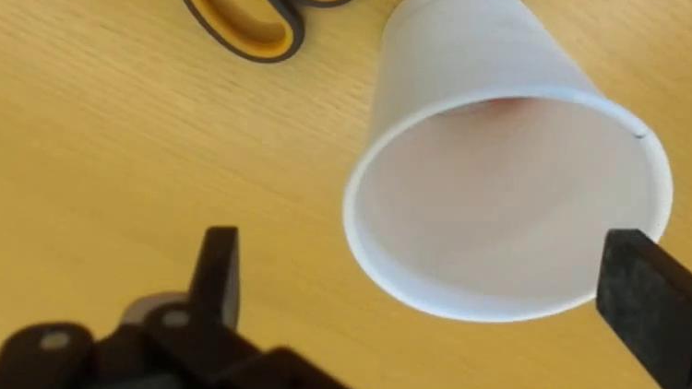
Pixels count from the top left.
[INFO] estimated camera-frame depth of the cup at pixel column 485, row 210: 24.3 cm
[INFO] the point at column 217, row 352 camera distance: 10.5 cm
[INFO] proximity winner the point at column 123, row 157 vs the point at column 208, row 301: The point at column 208, row 301
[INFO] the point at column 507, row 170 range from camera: 25.6 cm
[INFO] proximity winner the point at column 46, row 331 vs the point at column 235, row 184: The point at column 46, row 331
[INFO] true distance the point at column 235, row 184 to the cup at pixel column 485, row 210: 12.6 cm
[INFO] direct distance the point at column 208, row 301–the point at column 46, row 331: 2.9 cm
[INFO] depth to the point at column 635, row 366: 39.8 cm
